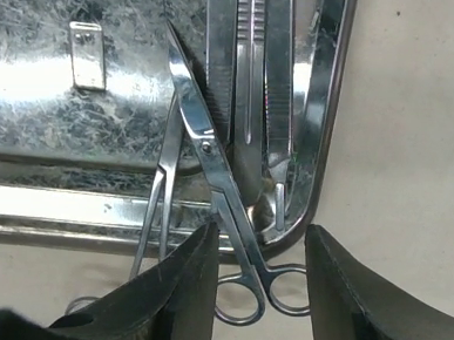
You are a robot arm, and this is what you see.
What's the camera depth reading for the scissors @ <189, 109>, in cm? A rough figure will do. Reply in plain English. About 18 cm.
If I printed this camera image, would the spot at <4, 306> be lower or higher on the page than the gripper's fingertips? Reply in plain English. In the camera image, the spot at <4, 306> appears lower than the gripper's fingertips.
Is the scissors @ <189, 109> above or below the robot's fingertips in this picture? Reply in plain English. In the picture, the scissors @ <189, 109> is above the robot's fingertips.
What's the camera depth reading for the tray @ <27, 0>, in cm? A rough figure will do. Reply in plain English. About 16 cm.
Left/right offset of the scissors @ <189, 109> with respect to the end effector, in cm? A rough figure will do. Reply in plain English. Close to 3 cm to the left.
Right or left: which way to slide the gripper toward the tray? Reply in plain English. Left.
